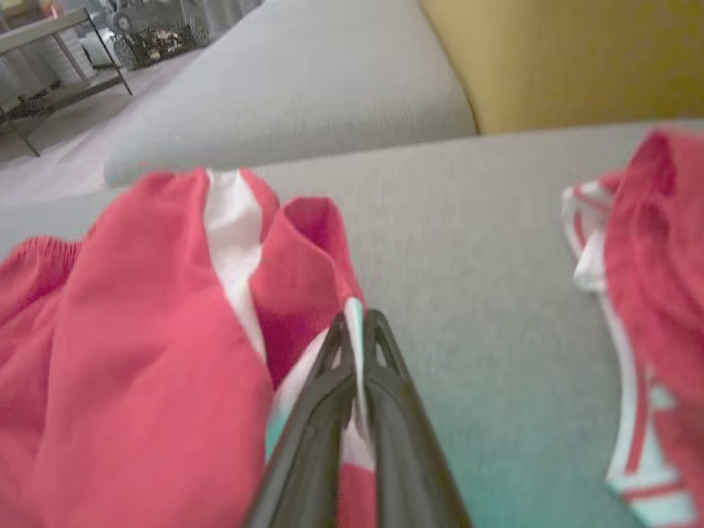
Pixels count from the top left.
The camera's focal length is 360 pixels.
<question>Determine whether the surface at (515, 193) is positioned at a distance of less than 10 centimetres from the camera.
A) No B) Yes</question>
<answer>A</answer>
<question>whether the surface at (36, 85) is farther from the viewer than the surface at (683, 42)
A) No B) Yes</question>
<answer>B</answer>
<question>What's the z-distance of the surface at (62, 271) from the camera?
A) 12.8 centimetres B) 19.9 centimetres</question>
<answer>B</answer>
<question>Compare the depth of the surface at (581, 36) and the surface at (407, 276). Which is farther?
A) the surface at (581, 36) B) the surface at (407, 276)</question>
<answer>A</answer>
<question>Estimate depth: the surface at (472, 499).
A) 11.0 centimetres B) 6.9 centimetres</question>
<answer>A</answer>
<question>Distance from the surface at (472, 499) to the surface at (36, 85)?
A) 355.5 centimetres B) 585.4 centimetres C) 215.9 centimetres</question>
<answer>A</answer>
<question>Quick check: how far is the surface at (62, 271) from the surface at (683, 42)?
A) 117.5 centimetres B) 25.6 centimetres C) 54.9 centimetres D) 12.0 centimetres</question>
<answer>C</answer>
